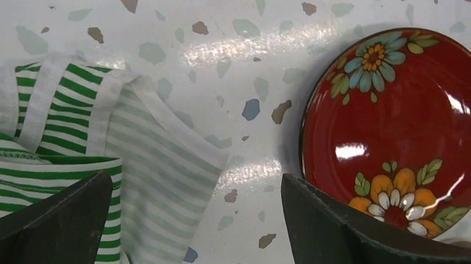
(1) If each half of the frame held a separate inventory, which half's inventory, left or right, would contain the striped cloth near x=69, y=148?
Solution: Left
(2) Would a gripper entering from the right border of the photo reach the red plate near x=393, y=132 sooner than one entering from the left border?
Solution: Yes
